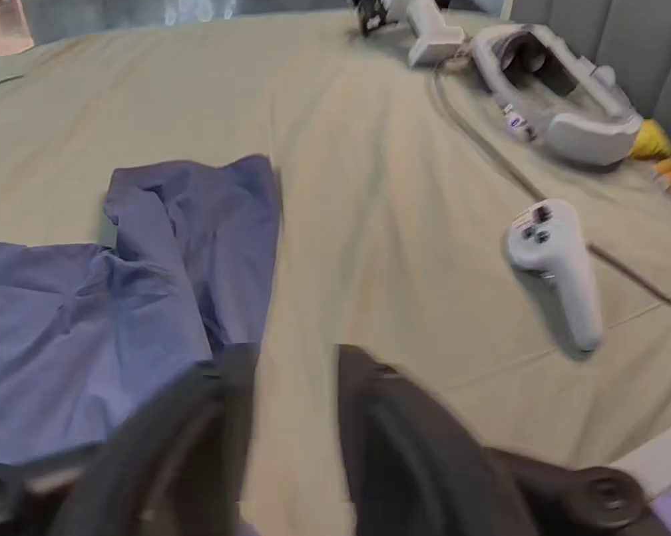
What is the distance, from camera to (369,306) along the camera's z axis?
0.874 ft

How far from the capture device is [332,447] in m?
0.21

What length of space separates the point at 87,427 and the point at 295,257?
190mm

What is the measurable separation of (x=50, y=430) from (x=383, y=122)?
423 mm

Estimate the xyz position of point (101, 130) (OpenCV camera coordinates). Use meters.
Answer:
(-0.276, -0.152, 0.365)

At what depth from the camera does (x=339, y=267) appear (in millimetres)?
284

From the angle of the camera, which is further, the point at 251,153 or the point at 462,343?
the point at 251,153

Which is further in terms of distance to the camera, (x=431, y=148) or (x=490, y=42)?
(x=490, y=42)

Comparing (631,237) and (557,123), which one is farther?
(557,123)

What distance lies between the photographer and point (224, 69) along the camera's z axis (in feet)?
1.54

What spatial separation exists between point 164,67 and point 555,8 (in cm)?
75.9

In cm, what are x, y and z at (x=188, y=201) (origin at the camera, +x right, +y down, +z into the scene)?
(-12.3, -5.3, 29.8)

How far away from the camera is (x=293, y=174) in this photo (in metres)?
0.34

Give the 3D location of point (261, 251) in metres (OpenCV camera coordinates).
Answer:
(-0.056, -0.012, 0.285)

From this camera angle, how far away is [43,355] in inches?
8.31

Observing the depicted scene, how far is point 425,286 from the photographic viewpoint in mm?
279

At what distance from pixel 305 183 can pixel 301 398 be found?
0.19 m

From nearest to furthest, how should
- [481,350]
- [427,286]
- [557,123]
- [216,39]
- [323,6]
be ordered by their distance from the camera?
[481,350], [427,286], [557,123], [216,39], [323,6]

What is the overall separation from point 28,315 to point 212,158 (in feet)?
0.74

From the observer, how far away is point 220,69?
46.9 centimetres

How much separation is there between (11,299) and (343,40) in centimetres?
60.8

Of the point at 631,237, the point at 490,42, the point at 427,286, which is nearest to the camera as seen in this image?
the point at 427,286

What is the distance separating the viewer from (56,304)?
0.23 meters
